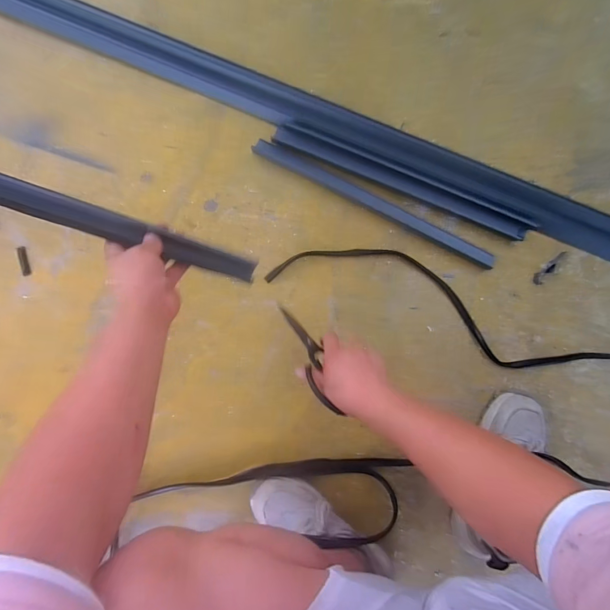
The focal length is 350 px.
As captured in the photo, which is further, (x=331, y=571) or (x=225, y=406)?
(x=225, y=406)

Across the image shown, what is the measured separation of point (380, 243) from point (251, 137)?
29.1 cm

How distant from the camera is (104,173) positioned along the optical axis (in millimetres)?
628

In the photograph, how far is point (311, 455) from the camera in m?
0.604

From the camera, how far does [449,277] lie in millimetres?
618

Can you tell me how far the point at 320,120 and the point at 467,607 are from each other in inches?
26.88

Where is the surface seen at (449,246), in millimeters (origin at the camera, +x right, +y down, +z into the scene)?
(252, -102, 612)

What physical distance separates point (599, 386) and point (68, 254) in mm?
959

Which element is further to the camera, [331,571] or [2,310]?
[2,310]

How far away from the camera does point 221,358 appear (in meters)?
0.615

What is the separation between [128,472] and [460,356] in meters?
0.525

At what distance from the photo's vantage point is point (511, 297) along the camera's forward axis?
0.626 metres

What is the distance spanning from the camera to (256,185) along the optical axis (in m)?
0.623

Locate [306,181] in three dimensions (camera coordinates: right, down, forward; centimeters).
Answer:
(0.2, -22.0, 62.7)

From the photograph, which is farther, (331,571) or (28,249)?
(28,249)

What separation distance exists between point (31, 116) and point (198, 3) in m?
0.363

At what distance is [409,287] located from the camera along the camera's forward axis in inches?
24.08

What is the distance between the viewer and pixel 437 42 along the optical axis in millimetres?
611

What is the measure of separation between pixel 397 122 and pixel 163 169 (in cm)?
42.3

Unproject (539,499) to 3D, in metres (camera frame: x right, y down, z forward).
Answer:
(0.189, 0.157, 0.284)

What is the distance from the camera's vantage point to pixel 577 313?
632 millimetres
